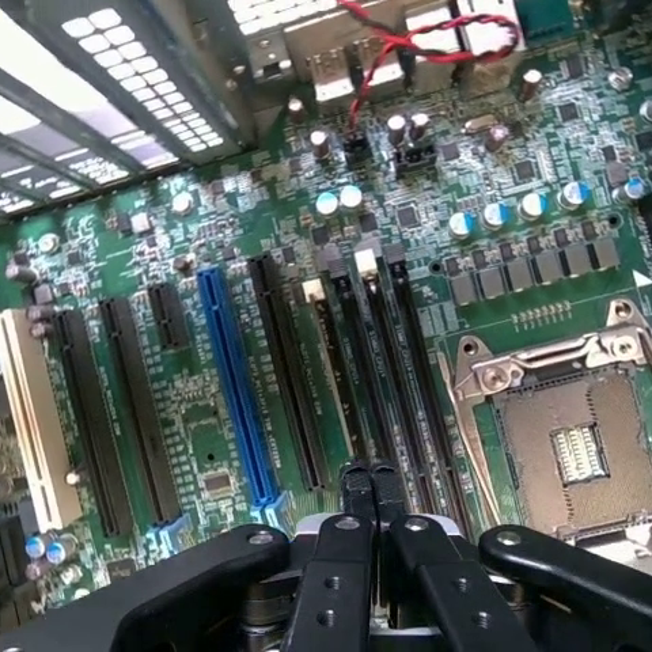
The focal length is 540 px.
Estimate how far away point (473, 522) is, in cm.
19.7
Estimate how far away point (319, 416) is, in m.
0.20
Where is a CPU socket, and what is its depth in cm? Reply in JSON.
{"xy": [582, 447], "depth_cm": 19.5}
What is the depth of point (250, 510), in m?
0.21
